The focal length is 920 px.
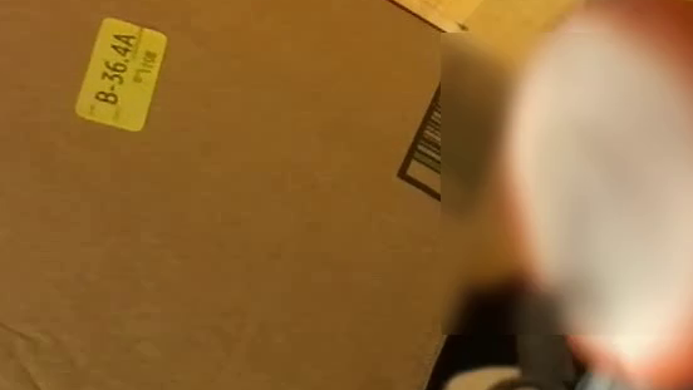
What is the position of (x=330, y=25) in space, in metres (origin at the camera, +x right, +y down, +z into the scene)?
(-0.006, -0.077, 0.429)

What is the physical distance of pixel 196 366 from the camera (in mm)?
346

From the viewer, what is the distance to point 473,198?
1.358ft

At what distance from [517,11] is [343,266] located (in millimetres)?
147

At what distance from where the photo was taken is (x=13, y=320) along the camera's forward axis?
33.6 cm

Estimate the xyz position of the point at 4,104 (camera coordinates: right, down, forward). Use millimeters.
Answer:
(-124, -33, 368)

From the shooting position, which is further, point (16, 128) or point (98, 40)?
point (98, 40)

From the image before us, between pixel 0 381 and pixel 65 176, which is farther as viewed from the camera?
pixel 65 176

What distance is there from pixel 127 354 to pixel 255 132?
0.347 feet

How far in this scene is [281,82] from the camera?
0.41 meters

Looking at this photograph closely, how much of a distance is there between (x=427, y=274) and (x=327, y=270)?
0.145 ft

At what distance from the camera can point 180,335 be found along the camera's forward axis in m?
0.35

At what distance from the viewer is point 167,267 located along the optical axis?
35.9cm

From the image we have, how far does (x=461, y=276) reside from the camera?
0.40m

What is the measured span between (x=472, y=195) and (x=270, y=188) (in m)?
0.09

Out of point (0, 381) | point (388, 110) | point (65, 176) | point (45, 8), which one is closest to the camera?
point (0, 381)

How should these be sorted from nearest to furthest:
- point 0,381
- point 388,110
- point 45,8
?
point 0,381, point 45,8, point 388,110

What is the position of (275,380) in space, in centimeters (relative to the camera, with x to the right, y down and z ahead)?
(-2.6, 7.0, 35.2)

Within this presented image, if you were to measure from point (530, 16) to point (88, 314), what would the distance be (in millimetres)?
230

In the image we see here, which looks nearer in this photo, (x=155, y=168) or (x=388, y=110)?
(x=155, y=168)

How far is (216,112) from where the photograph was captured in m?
0.39

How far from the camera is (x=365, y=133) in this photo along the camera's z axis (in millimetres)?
410

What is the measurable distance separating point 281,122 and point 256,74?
0.02 m
